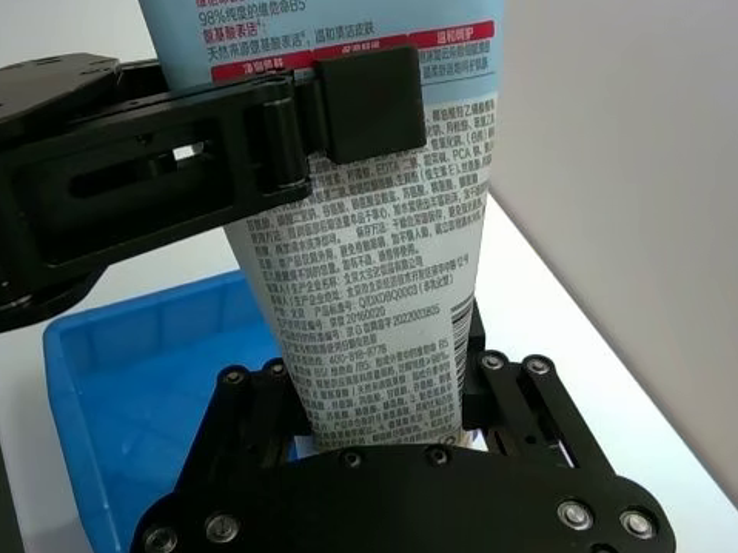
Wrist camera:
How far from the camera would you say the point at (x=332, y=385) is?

Around 0.136 meters

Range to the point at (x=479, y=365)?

Around 0.154 meters

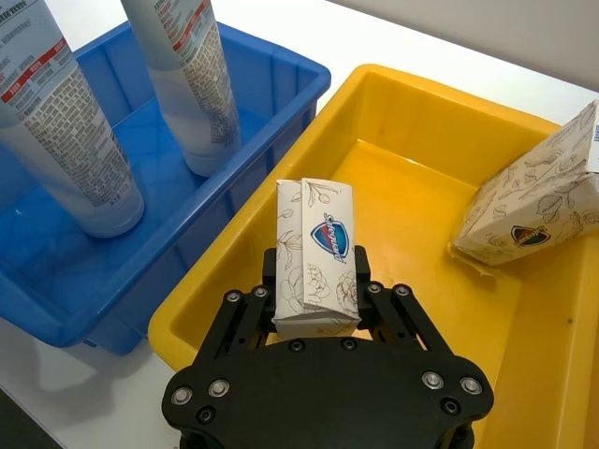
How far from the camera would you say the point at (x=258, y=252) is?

Around 0.215 meters

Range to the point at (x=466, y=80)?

Around 0.357 meters

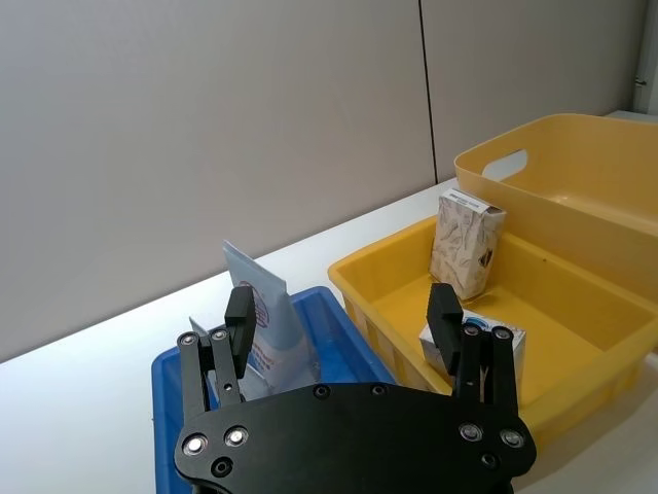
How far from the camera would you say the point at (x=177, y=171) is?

Around 0.481 meters

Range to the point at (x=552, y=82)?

Around 0.726 meters

